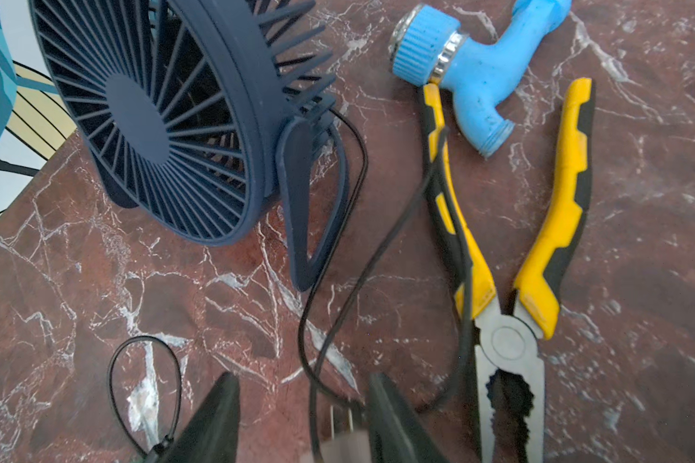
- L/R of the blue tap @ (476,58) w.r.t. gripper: right
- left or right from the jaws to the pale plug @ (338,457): right
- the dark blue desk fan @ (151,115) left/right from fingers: left: 61 millimeters
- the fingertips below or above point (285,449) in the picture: above
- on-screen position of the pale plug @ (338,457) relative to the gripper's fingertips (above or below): below
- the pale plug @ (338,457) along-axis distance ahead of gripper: 21 millimeters
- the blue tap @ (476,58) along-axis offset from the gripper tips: 123 millimeters
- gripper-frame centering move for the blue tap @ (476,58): right: 93 millimeters / up: 80 millimeters
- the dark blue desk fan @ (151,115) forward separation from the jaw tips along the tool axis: 66 millimeters
